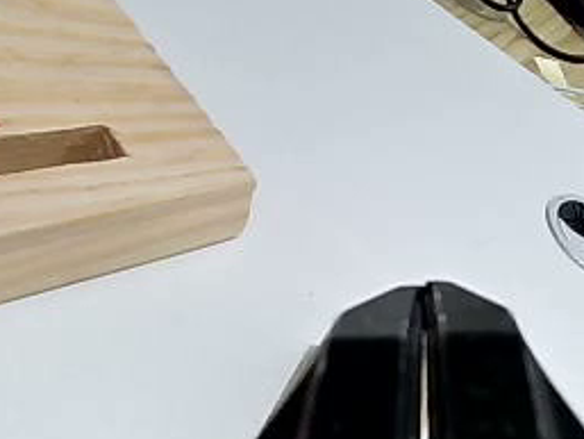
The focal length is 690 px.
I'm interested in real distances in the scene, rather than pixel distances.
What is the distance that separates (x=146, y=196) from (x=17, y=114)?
0.124 feet

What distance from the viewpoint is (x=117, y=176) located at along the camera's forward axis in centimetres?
19.6

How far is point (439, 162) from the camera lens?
0.308 metres

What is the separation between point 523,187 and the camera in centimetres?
31.9

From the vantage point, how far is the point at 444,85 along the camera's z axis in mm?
357

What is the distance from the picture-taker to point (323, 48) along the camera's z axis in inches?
13.19

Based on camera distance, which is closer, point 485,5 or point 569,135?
point 569,135

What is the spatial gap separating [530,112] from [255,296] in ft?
0.751

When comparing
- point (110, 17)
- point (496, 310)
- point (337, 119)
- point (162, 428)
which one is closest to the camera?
point (496, 310)

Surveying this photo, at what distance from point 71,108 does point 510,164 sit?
0.676ft

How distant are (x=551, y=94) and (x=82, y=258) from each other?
307mm

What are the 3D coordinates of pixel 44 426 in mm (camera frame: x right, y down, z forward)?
(-57, 49, 173)

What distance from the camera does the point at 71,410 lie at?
17.7cm

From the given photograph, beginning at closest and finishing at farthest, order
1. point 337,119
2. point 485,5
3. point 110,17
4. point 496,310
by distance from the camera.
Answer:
point 496,310, point 110,17, point 337,119, point 485,5

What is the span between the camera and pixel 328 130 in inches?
11.55

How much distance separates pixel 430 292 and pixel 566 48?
45.6cm

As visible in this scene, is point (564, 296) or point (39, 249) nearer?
point (39, 249)

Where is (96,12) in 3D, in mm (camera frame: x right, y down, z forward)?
(-60, -65, 241)

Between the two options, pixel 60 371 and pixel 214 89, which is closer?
pixel 60 371

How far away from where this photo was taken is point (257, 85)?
0.971 ft

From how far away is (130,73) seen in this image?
0.741 ft

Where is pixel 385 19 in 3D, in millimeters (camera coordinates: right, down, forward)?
(51, -109, 379)

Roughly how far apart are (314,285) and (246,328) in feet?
0.103
